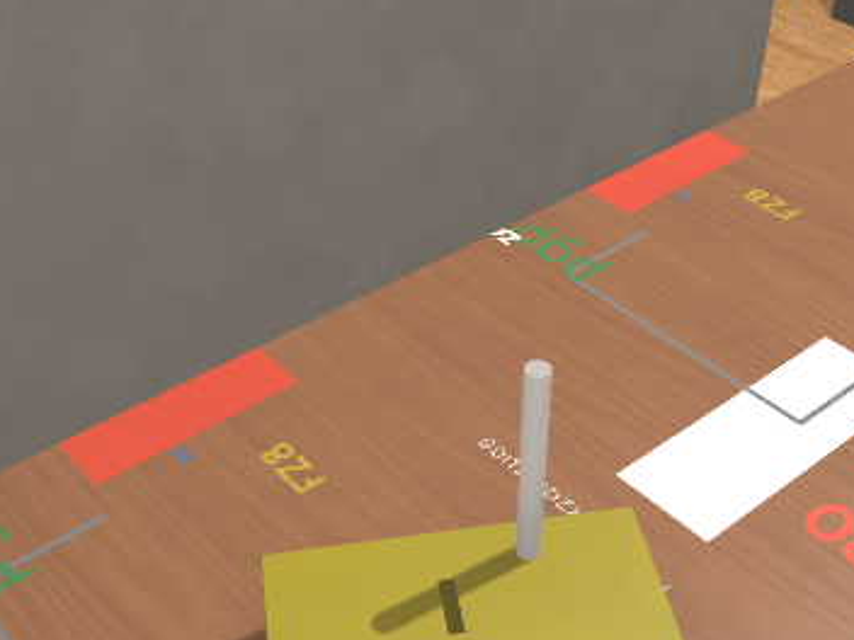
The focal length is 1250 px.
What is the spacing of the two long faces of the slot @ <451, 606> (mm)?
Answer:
5
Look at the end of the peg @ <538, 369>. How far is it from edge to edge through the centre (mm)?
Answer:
7
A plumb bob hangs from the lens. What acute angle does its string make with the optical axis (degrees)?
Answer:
53
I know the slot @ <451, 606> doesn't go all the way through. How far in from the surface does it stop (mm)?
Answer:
7
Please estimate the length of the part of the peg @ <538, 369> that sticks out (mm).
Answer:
70
